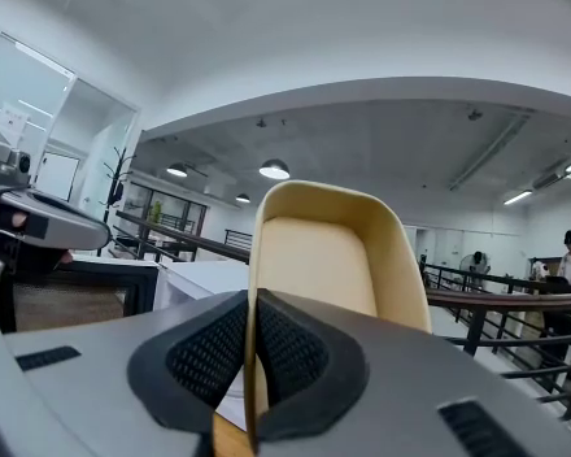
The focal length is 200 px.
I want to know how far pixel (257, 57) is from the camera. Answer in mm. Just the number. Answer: 1396
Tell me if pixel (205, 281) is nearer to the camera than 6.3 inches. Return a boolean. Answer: False
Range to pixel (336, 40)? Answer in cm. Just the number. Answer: 109.1
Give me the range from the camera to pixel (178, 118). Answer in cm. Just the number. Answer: 172.1
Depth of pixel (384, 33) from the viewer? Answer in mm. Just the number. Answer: 942
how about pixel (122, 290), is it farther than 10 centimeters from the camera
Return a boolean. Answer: True
